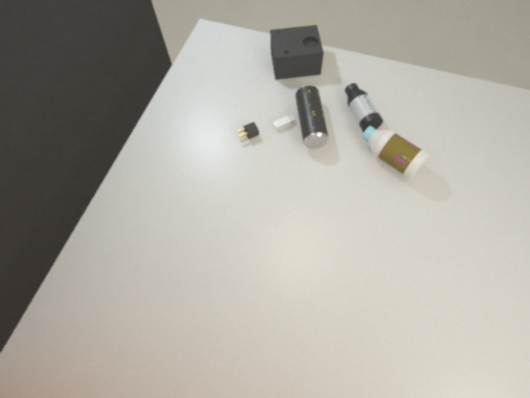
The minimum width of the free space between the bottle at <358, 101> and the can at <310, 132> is 6 centimeters.
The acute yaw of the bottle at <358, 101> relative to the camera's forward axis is 15°.
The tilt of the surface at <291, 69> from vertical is 0°.
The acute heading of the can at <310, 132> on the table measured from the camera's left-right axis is 84°.
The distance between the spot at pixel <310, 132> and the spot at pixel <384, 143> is 15 centimeters.
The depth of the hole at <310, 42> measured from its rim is 1 centimeter.
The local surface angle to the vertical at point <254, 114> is 90°.
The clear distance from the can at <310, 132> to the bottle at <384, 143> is 7 centimeters.
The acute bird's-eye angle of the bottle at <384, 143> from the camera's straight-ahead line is 44°.
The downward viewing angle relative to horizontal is 63°.
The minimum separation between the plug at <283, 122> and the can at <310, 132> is 1 centimeter.
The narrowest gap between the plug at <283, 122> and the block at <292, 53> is 11 centimeters.
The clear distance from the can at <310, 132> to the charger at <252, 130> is 9 centimeters.
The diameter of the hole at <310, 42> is 4 centimeters.
